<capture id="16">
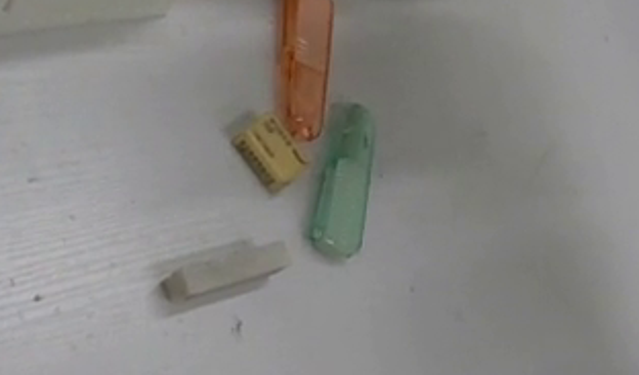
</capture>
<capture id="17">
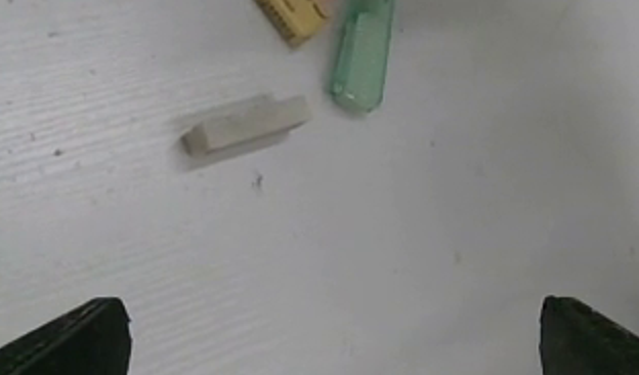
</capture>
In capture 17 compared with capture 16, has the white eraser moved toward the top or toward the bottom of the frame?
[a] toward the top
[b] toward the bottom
a
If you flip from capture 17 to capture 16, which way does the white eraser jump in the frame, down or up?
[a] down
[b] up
a
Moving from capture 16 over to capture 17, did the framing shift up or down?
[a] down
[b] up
a
